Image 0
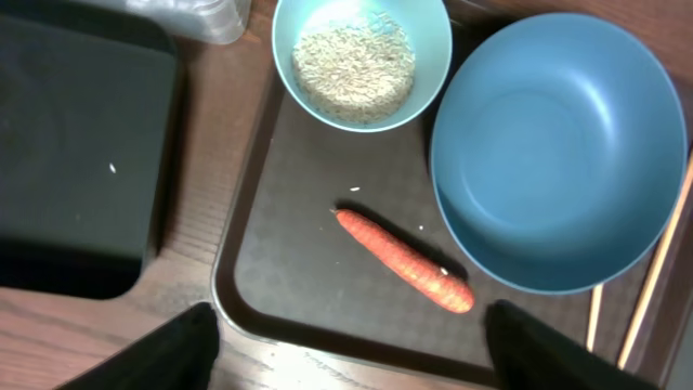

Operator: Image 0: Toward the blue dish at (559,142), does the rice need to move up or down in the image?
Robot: down
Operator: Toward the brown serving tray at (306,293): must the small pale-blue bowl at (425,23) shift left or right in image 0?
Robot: left
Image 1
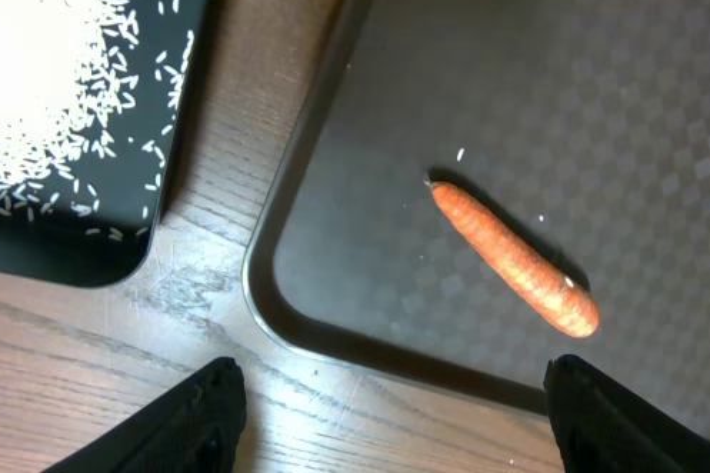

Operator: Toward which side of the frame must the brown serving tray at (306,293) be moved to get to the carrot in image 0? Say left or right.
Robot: right
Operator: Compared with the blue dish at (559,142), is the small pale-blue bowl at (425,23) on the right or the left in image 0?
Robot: left
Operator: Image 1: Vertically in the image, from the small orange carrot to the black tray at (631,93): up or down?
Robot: up
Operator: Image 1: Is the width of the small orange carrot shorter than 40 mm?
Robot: yes
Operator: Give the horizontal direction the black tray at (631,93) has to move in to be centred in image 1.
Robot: left
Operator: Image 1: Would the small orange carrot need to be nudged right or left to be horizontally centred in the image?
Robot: left
